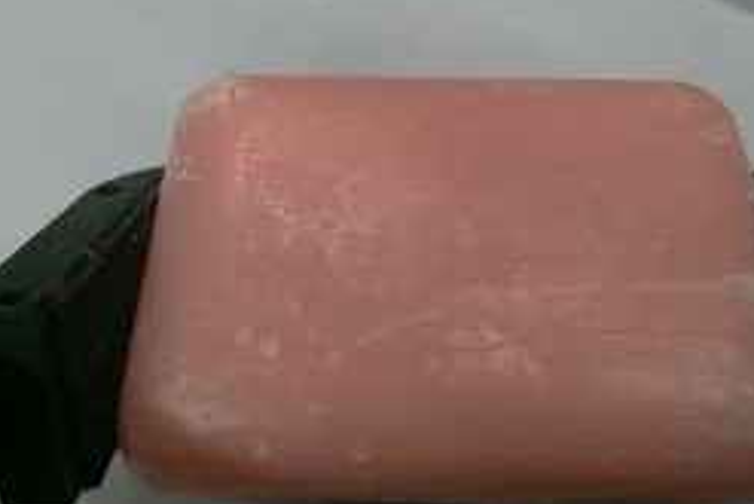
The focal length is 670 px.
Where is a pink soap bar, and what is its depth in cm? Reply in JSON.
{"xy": [468, 313], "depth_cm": 6.9}
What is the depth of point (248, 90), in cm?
8.6
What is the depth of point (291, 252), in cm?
7.3
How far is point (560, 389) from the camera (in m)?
0.07
